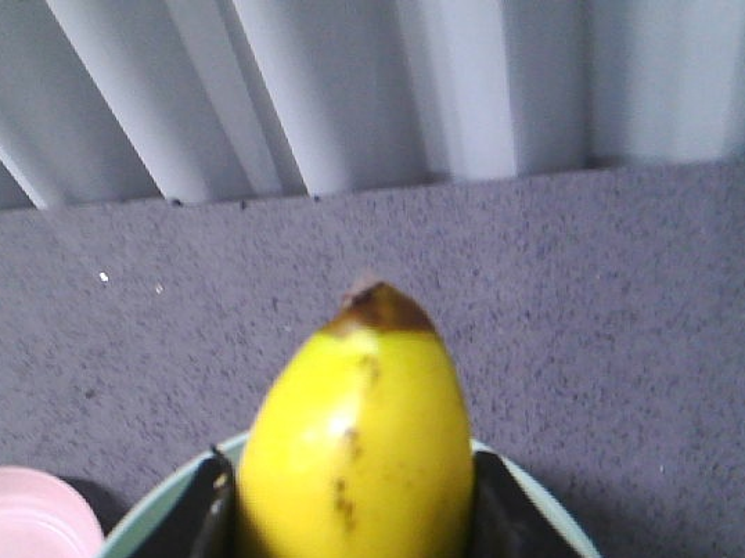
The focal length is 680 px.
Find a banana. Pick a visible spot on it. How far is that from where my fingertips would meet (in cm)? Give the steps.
Where the fingertips would meet: pixel (332, 501), depth ≈ 11.7 cm
Banana: pixel (355, 474), depth ≈ 8.6 cm
Forward = object depth - fingertip depth = 8.6 - 11.7 = -3.1 cm
Right of the fingertips ≈ 0.3 cm
Down from the fingertips ≈ -1.2 cm
Distance = √(forward² + right² + down²) = √((-3.1)² + 0.3² + (-1.2)²) = 3.3 cm
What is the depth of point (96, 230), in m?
0.584
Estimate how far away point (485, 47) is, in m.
0.410
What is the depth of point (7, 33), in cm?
51.0
